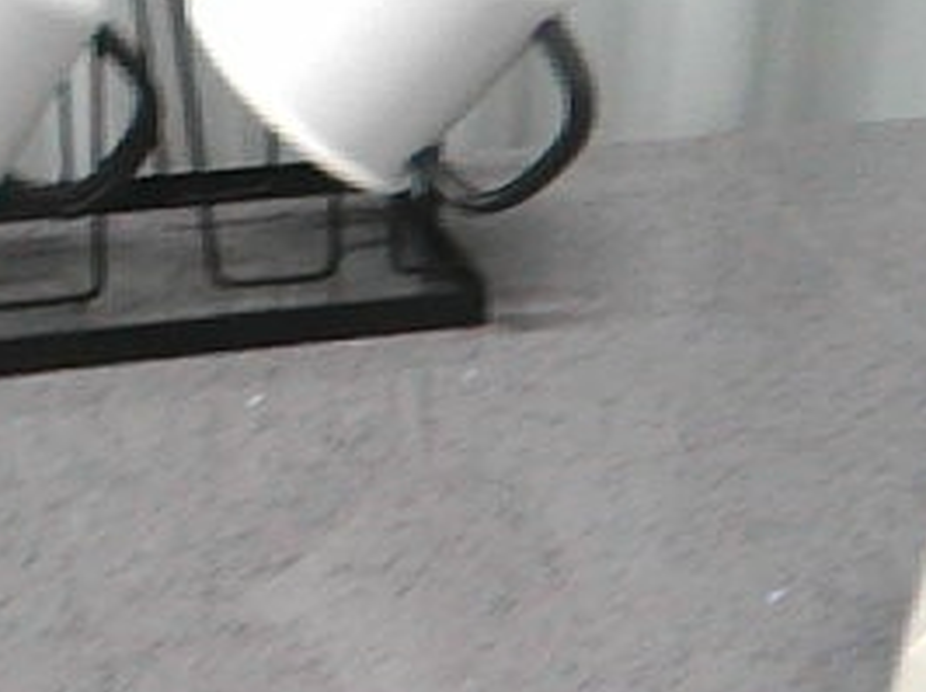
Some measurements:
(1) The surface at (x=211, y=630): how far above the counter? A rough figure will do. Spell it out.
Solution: zero centimetres
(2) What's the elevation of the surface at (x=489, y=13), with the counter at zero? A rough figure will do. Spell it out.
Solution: twelve centimetres
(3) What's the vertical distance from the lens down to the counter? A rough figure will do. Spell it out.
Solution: twenty-six centimetres
